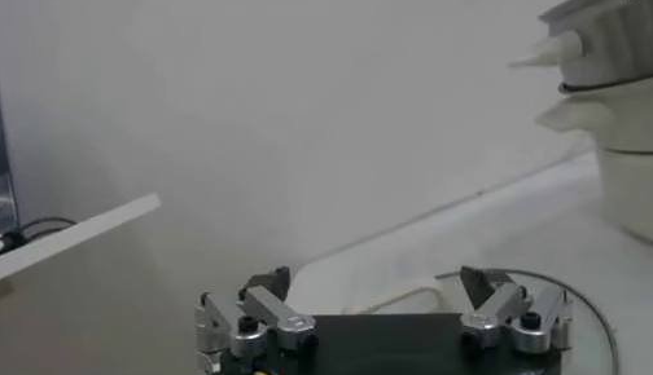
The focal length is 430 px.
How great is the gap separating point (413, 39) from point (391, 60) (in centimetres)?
4.6

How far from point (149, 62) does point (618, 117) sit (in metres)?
0.663

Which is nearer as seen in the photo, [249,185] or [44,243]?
[44,243]

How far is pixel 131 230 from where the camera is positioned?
76.9cm

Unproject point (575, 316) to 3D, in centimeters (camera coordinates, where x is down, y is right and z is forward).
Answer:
(9.8, 19.0, 31.4)

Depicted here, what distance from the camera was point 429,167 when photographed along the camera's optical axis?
0.686 metres

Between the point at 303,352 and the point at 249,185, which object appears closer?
the point at 303,352

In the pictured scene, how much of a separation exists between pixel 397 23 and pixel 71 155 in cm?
59.0

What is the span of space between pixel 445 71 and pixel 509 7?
13.7cm

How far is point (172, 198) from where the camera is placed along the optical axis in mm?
747

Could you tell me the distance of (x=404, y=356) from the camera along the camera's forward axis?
0.146 metres

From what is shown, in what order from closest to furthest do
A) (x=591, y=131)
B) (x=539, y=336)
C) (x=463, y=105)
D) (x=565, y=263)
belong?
(x=539, y=336) < (x=591, y=131) < (x=565, y=263) < (x=463, y=105)

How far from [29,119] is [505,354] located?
846 mm

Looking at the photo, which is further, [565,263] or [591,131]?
[565,263]

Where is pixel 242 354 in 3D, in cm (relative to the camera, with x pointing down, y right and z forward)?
(5.8, -2.9, 15.2)

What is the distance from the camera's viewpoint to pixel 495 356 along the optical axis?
0.144 meters

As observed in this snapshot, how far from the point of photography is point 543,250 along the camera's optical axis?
0.424 meters

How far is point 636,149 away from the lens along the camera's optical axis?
312 mm

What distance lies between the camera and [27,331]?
0.835 metres

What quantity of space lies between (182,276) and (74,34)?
440 mm

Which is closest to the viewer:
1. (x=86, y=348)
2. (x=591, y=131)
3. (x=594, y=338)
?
(x=594, y=338)

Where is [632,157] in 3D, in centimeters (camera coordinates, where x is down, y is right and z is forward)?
(-2.4, 24.4, 32.0)

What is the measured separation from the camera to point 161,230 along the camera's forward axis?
0.762 meters
